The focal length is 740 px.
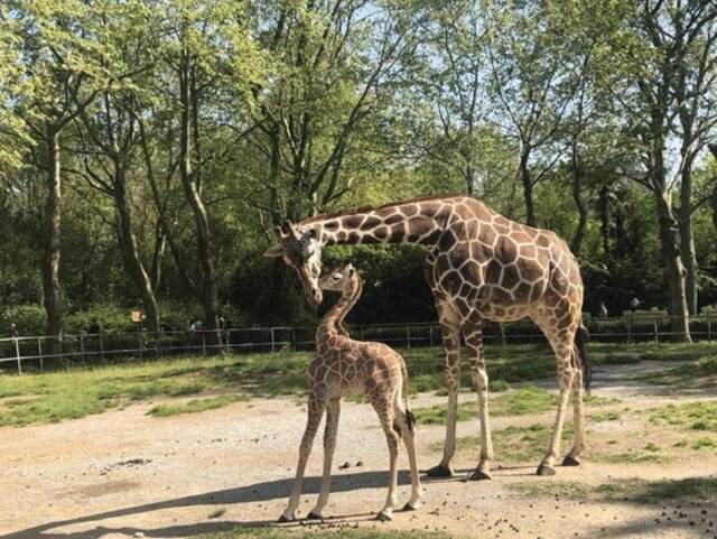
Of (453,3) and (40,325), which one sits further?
(40,325)

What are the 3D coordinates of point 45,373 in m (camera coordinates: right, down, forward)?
(-9.52, 3.17, 22.61)

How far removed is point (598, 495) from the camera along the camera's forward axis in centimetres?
709

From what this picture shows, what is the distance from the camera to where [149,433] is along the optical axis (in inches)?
473

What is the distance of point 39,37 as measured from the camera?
2280 cm

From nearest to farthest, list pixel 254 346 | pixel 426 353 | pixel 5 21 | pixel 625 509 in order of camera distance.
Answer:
pixel 625 509 < pixel 5 21 < pixel 426 353 < pixel 254 346

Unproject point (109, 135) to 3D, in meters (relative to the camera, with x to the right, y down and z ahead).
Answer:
(-10.28, -5.55, 30.69)

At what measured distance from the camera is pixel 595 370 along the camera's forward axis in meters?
17.5

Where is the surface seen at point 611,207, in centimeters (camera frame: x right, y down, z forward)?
(1613, -394, 4750)

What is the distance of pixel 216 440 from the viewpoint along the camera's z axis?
36.3ft

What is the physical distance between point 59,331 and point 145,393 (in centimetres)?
1039

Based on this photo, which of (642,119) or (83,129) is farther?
(83,129)

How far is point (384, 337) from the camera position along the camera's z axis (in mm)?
28547

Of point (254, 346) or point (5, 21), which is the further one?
point (254, 346)

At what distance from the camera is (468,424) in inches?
437

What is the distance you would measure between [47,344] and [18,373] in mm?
2332

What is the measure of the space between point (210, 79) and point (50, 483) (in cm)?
1961

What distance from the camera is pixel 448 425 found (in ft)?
27.2

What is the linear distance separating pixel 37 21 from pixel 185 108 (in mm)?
5059

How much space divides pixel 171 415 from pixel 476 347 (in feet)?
24.4

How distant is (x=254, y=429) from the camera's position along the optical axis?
11781 mm

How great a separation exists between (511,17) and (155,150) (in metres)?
16.8

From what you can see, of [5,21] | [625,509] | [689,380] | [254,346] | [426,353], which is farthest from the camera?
[254,346]
